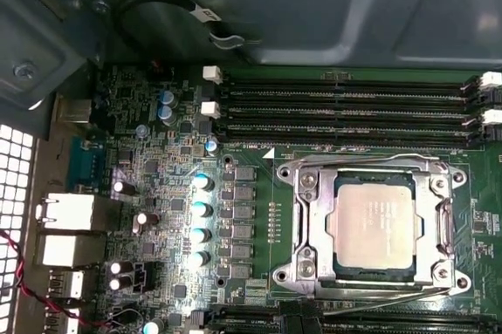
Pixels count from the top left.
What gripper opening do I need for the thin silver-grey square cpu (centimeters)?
4.3
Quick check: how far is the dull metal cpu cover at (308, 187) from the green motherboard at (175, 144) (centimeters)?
7.9
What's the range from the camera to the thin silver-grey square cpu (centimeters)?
17.7
